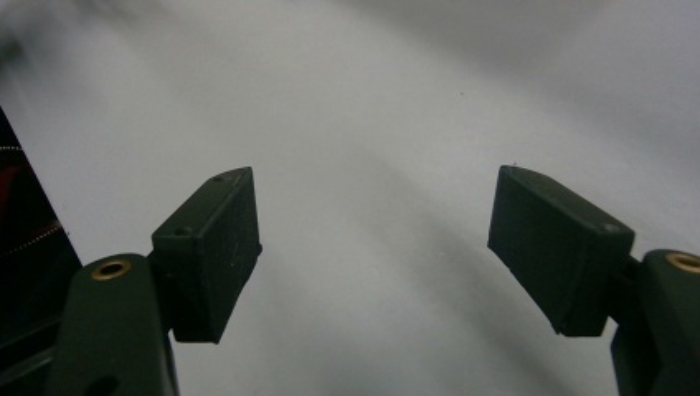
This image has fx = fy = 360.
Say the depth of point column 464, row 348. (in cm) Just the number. 11.9
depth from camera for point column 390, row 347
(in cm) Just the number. 12.7
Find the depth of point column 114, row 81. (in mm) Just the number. 250
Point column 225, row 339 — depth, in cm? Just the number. 14.7
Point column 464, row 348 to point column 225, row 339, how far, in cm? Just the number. 9.4
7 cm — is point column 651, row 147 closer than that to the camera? no
